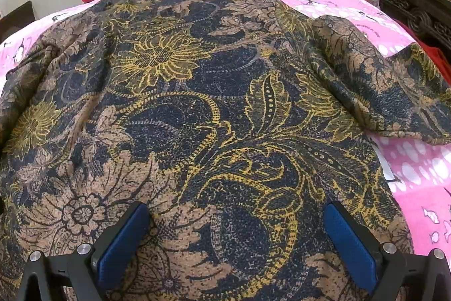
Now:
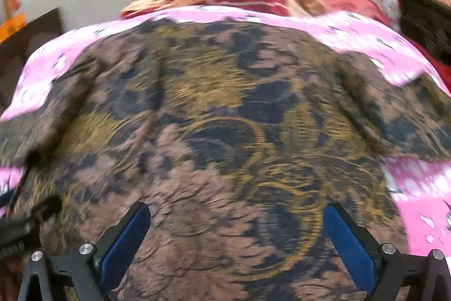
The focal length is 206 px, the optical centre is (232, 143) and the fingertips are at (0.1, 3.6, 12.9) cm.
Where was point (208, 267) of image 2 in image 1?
[149, 290]
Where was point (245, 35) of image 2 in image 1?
[206, 4]
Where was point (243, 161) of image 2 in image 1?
[192, 147]
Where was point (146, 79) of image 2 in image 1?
[94, 58]
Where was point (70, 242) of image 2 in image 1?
[11, 251]
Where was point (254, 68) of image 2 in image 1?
[213, 36]
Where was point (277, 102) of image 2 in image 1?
[239, 71]
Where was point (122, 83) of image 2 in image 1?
[72, 65]
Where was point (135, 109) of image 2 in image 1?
[79, 93]
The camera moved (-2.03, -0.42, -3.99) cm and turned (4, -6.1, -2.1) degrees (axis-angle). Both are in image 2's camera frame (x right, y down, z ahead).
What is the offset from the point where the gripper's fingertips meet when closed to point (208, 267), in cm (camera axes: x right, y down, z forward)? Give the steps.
Same point in image 1: (149, 290)
Lens distortion: too large to triangulate
Depth by eye ≈ 11.5 cm
Right of the camera ≈ -1.6 cm
Down from the camera ≈ 8.0 cm
Offset = (right, down, depth) - fingertips = (-1.6, 8.0, 11.5) - (0.1, 3.6, 12.9) = (-1.7, 4.4, -1.4) cm
Between the fingers? no
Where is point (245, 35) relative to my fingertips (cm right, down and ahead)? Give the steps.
Same point in image 1: (206, 4)
Lens distortion: too large to triangulate
Depth by eye ≈ 26.1 cm
Right of the camera ≈ 1.7 cm
Down from the camera ≈ -15.2 cm
Offset = (right, down, depth) - fingertips = (1.7, -15.2, 26.1) - (0.1, 3.6, 12.9) = (1.6, -18.8, 13.2) cm
Between the fingers? no
